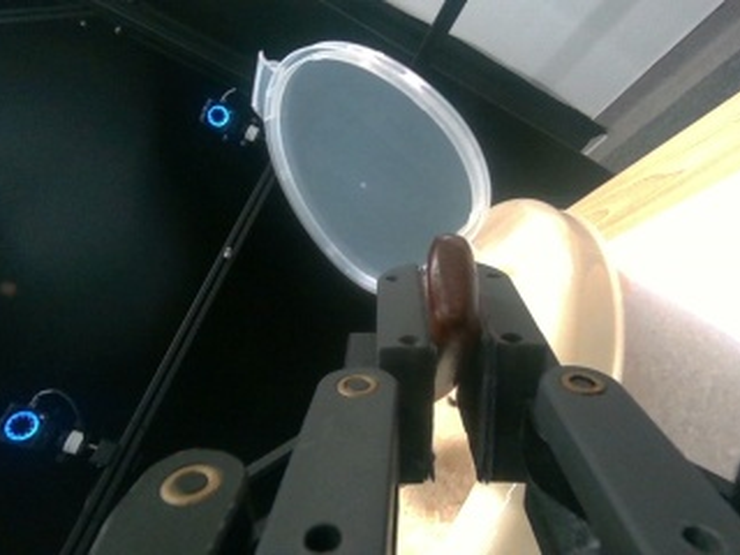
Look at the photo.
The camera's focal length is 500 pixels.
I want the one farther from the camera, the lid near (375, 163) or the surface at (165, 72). The surface at (165, 72) is farther.
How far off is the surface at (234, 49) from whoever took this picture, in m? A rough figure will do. It's 1.45 m away.
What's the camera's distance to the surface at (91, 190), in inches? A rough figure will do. Roughly 48 in from the viewpoint.
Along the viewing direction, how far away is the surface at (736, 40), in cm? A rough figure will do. Estimated at 141 cm.
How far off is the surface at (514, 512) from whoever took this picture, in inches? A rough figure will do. Maybe 6 in.
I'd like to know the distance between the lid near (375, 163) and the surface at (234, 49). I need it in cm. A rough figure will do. About 139 cm, straight-line.
